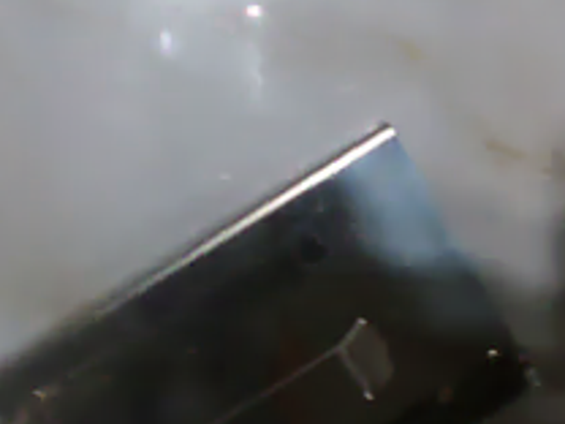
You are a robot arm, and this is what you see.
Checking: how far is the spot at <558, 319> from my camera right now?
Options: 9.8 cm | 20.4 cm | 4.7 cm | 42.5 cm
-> 42.5 cm
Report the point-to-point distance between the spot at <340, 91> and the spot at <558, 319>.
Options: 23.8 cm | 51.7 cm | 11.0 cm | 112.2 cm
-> 11.0 cm
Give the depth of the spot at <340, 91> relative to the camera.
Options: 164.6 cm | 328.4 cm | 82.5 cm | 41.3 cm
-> 41.3 cm
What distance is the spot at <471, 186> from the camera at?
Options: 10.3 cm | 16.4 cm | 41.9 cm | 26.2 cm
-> 41.9 cm
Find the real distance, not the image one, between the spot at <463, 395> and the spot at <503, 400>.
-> 1.5 cm.
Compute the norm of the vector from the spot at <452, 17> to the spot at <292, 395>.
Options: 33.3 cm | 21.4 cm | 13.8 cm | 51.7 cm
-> 13.8 cm
